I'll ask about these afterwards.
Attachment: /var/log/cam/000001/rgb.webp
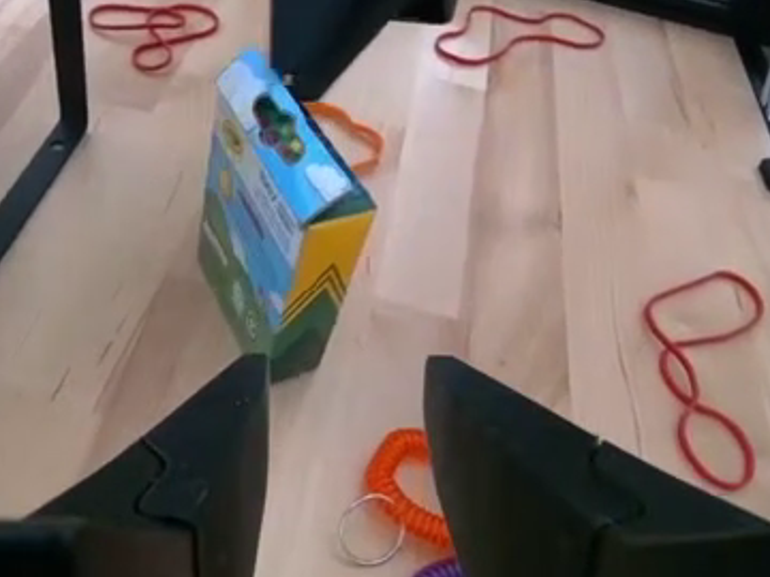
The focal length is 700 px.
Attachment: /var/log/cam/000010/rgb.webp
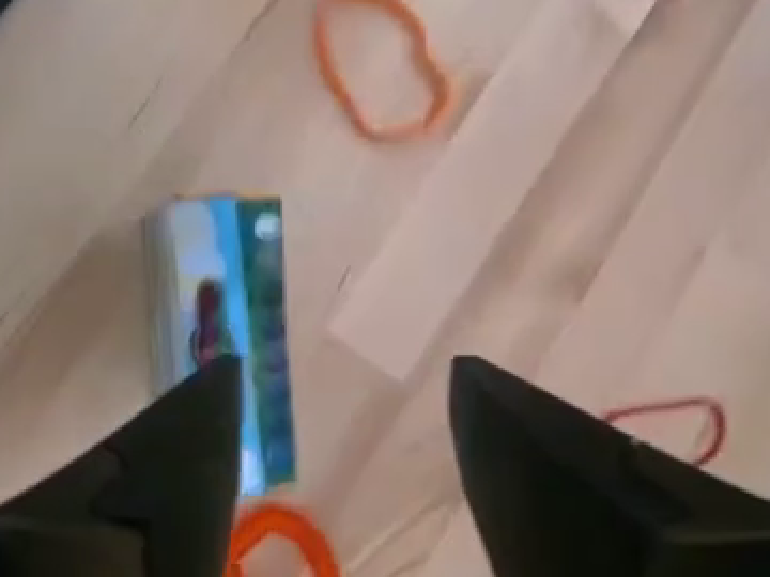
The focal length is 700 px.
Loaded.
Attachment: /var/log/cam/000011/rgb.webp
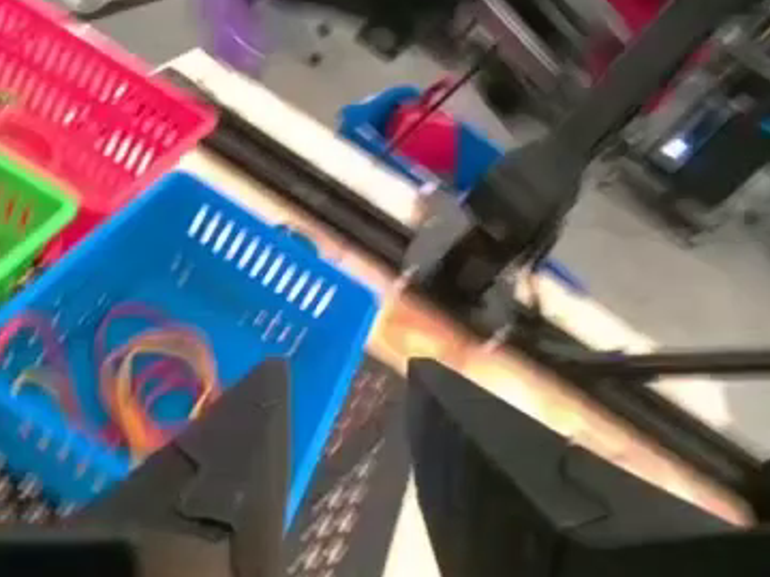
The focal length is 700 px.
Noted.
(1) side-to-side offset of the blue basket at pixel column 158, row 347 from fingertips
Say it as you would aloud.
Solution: seven centimetres to the left
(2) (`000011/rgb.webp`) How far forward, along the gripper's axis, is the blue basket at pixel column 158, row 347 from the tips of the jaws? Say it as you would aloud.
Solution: eighteen centimetres
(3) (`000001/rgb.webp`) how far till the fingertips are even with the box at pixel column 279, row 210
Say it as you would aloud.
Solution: twelve centimetres
